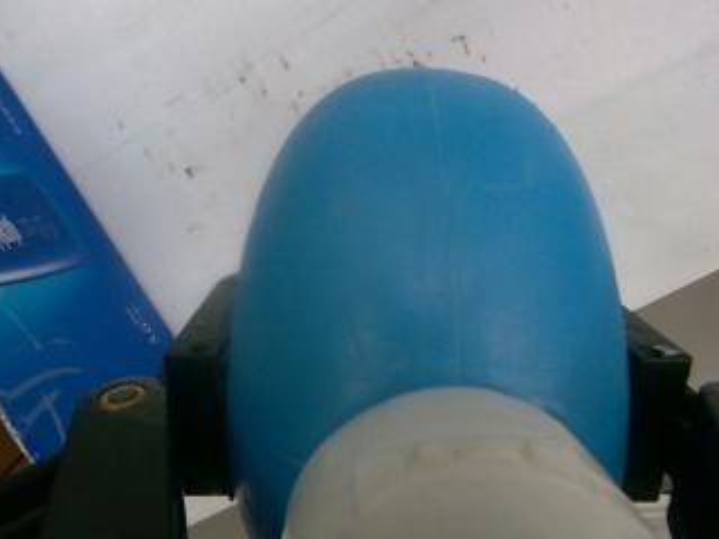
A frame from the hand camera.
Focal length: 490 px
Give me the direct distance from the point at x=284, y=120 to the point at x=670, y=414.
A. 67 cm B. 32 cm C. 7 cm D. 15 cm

B. 32 cm

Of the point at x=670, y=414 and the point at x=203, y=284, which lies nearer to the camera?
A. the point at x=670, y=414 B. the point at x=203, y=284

A. the point at x=670, y=414

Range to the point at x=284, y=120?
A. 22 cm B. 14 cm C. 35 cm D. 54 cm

C. 35 cm

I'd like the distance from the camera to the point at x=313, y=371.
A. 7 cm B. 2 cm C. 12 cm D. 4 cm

A. 7 cm

